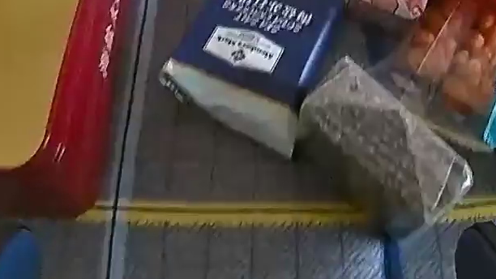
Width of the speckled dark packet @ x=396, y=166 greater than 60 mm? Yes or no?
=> No.
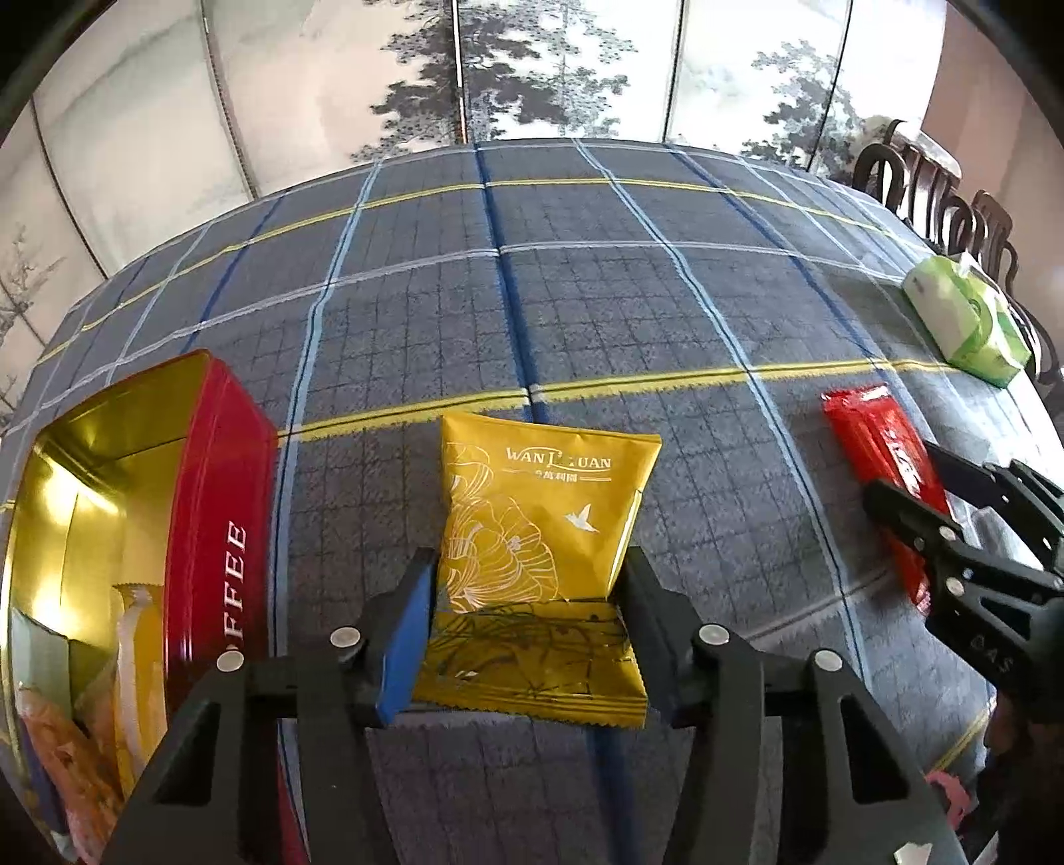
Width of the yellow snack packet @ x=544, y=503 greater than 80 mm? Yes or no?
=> No.
